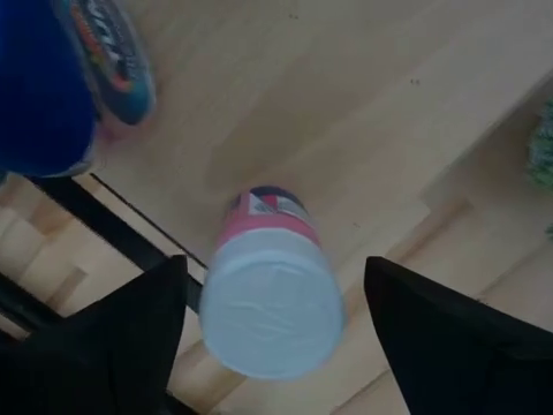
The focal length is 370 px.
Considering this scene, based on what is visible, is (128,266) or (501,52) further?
(128,266)

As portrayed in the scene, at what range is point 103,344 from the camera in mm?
57

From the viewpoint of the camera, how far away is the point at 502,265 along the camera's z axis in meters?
0.34

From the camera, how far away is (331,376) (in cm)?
36.9

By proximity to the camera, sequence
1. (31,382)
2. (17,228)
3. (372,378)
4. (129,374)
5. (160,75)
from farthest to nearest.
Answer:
(372,378) → (17,228) → (160,75) → (129,374) → (31,382)

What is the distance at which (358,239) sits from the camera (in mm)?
170

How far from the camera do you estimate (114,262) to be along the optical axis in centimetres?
32.6

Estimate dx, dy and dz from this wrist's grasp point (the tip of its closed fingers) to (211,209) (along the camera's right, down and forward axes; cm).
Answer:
(-3.1, -1.9, 5.2)

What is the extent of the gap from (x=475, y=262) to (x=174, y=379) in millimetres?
304

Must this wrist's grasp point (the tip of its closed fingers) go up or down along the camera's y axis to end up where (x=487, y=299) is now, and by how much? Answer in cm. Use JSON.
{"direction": "down", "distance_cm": 6.3}

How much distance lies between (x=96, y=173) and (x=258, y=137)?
0.234ft

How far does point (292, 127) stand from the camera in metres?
0.15

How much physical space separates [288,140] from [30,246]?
28.6cm

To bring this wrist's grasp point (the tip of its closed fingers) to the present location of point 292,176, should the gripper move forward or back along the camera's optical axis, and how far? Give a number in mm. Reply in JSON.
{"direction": "forward", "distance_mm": 50}

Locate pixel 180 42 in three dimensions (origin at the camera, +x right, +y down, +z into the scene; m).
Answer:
(-0.038, -0.065, 0.143)

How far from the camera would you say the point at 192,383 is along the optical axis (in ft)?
1.20

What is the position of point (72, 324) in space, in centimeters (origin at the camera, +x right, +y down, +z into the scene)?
(-3.6, 2.0, 6.2)

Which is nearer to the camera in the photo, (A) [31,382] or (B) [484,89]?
(A) [31,382]

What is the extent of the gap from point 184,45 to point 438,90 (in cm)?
10.2

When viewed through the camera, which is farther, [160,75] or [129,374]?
[160,75]

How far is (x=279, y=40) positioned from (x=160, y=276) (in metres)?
0.10

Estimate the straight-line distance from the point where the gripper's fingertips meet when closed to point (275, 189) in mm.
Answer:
58

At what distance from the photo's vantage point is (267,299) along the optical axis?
0.314 ft

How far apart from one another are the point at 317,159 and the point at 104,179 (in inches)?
3.61

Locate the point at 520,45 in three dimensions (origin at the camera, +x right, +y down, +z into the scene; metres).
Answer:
(0.094, -0.062, 0.151)

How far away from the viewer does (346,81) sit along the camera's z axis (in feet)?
0.49

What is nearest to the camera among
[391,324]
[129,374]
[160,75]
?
[129,374]
